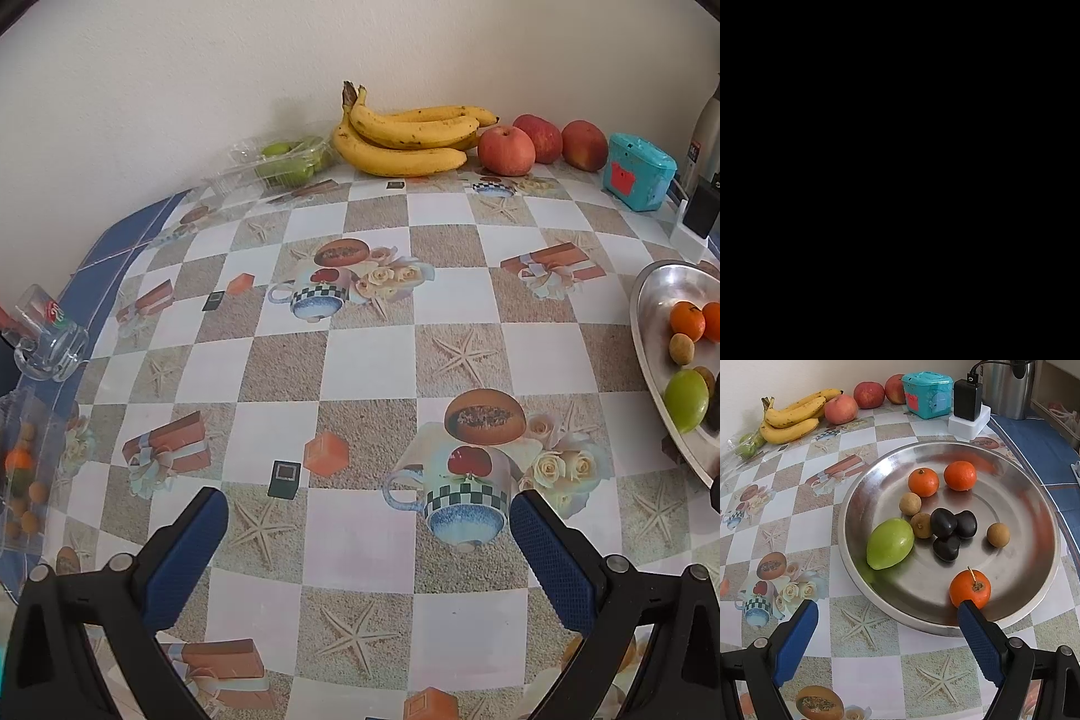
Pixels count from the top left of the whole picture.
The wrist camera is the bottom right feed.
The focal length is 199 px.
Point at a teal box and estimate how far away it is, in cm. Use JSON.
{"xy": [928, 396], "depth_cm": 27.7}
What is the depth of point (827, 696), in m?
0.148
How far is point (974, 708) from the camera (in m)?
0.122
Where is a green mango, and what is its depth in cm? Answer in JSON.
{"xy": [890, 543], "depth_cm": 18.1}
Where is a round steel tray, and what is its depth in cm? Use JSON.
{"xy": [1033, 572], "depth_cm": 15.9}
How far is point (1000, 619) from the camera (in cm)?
13.2
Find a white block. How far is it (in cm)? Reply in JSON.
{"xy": [967, 428], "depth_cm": 26.7}
